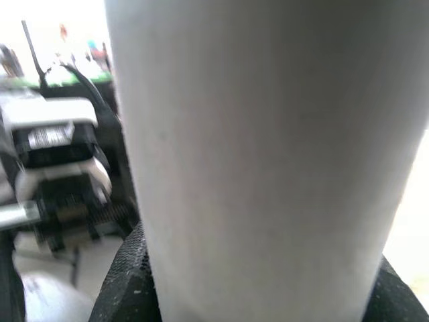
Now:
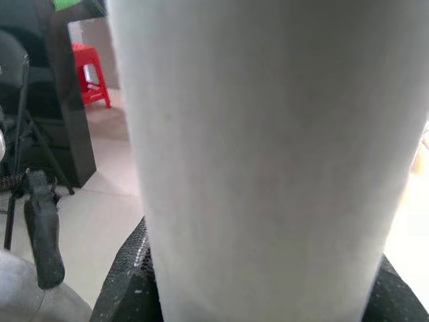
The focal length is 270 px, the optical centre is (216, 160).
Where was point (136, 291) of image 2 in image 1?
on the gripper
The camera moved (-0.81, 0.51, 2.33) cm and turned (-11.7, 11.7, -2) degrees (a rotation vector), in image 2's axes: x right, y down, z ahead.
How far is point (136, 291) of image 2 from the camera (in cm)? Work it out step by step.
Match in image 1: it moves with the camera, so can't triangulate
Depth by eye ≈ 5.8 cm
